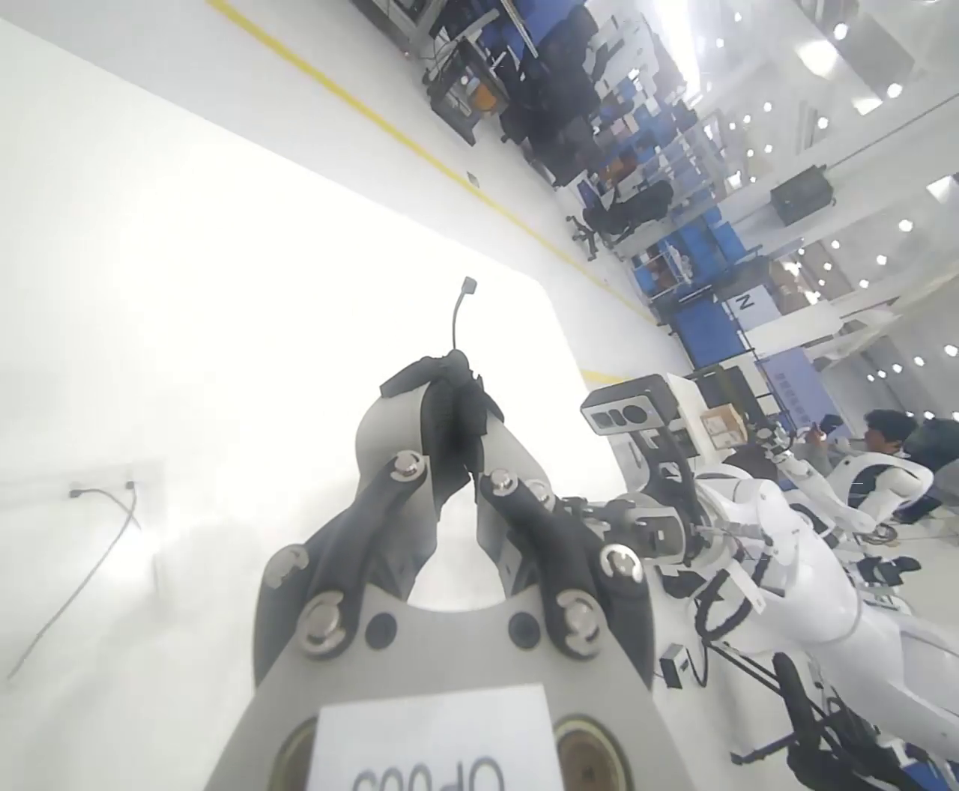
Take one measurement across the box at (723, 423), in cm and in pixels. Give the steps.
True size ≈ 26.3 cm
Edges: (718, 407), (731, 447)
Size in pixels = sqrt((731 - 718)^2 + (447 - 407)^2) = 42 px
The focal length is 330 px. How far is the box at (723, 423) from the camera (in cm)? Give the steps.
Depth = focal length * true size / size in pixels = 330 * 26.3 / 42 = 206.6 cm
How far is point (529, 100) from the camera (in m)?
3.248
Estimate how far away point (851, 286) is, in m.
5.157
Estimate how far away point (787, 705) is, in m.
2.006
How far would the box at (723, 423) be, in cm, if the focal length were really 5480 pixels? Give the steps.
Depth = focal length * true size / size in pixels = 5480 * 26.3 / 42 = 3431.5 cm
